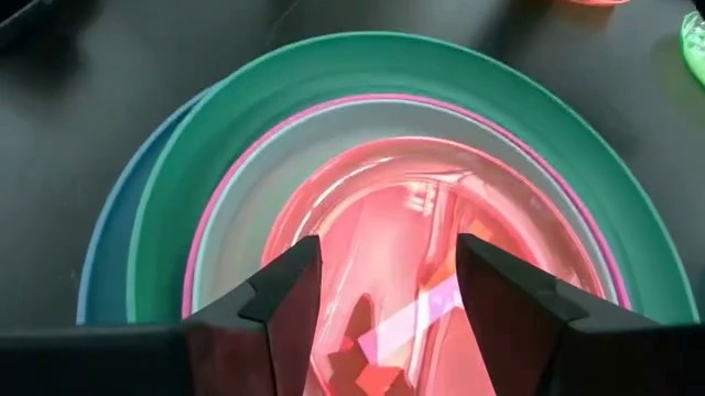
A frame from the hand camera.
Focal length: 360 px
To bring the tool in line with the pink plate at pixel (419, 220), nudge it right.
In image space, the end effector points at the teal plate at pixel (364, 66) after moving up.
To be level with the pink plate at pixel (419, 220), the gripper must still advance 0.07 m.
Laterally, the pale pink-rimmed plate at pixel (237, 237) lies away from the gripper tips by 0.06 m left.
Along the tool axis, the teal plate at pixel (364, 66) sits beyond the tool tip by 0.11 m.
